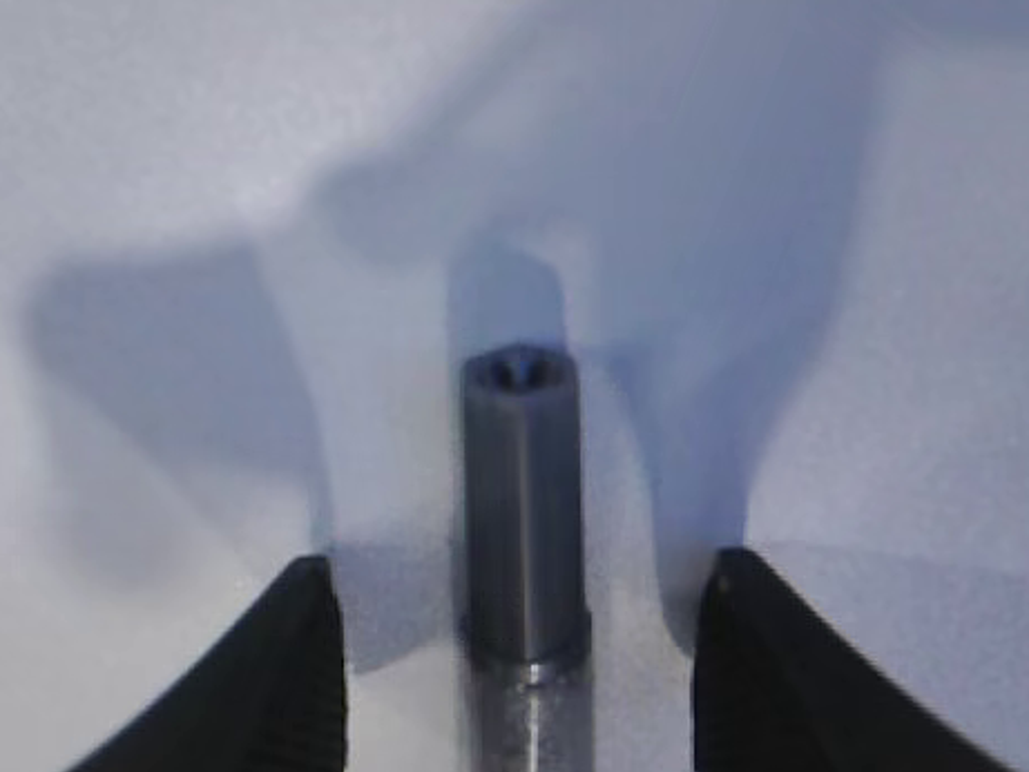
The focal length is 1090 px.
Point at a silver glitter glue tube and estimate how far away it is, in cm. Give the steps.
Position in the image: (527, 619)
Opposite edges: (467, 643), (588, 637)
Span in pixels = sqrt((588 - 467)^2 + (643 - 637)^2) = 121 px
True span ≈ 1.3 cm
Distance = focal length * true span / span in pixels = 1090 * 1.3 / 121 = 11.7 cm
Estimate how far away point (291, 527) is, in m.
0.121
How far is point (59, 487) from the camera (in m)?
0.120
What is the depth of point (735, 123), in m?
0.101
